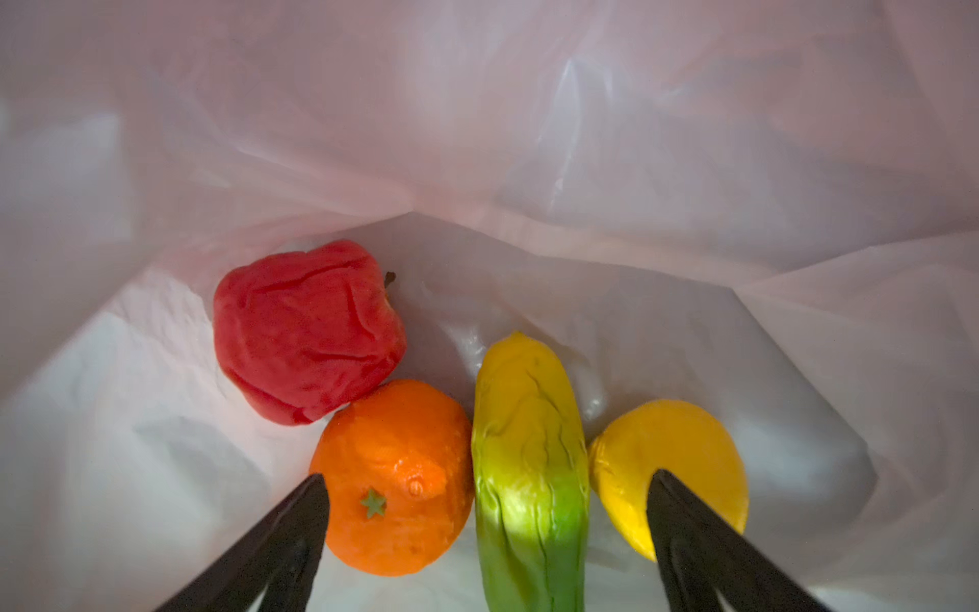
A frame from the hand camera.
**Question:** A speaker who always confuses left and right asks for 'the right one' of the lemon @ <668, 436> and the orange @ <392, 460> in this picture. Which do they actually want, the lemon or the orange @ <392, 460>?
(A) the lemon (B) the orange
**Answer:** (B) the orange

**Question:** Which of the two gets the larger horizontal pixel coordinate, the lemon or the orange @ <392, 460>?
(A) the lemon (B) the orange
**Answer:** (A) the lemon

